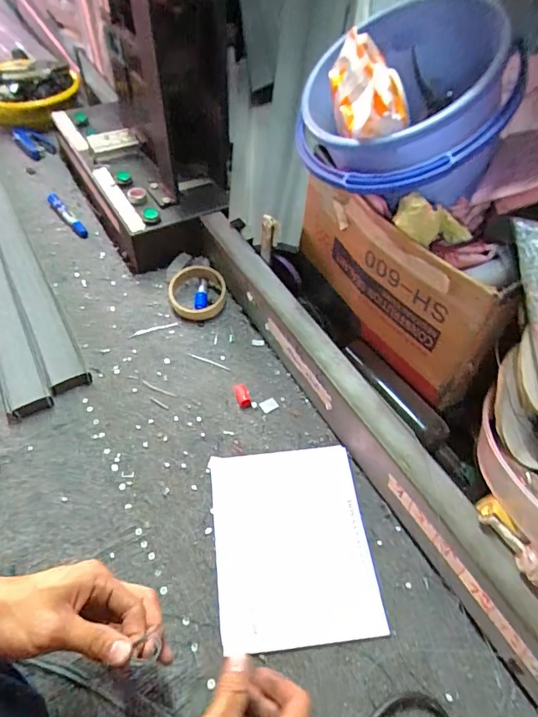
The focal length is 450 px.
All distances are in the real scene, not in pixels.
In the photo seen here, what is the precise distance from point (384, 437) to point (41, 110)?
41.22 inches

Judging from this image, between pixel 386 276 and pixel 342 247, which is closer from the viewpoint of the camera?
pixel 386 276

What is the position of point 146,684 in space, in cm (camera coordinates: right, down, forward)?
(-11.1, 29.5, 40.6)

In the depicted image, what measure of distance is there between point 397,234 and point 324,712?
1.525 ft

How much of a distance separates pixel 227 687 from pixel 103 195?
79.7 cm

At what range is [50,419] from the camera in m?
0.58

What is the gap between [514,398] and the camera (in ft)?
1.47

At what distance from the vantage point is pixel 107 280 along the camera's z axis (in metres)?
0.76

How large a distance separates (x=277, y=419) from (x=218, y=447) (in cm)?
8.7

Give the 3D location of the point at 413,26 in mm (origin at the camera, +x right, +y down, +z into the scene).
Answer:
(159, -365, 493)

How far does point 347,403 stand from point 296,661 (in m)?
0.27

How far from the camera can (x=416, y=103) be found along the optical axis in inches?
21.93

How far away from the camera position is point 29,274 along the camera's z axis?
0.76 meters

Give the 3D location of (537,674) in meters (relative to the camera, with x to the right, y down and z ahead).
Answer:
(0.237, 0.278, 0.396)

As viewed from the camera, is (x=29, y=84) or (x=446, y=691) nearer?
(x=446, y=691)

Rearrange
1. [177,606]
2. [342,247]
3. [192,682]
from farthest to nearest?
1. [342,247]
2. [177,606]
3. [192,682]

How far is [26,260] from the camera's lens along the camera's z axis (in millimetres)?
789

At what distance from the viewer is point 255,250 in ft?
2.24

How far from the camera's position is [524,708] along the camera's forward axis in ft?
1.36

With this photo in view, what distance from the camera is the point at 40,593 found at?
1.094 ft

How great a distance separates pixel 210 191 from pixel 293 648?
0.70 m

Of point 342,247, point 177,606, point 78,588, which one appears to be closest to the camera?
point 78,588

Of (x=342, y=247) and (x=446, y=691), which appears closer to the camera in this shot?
(x=446, y=691)
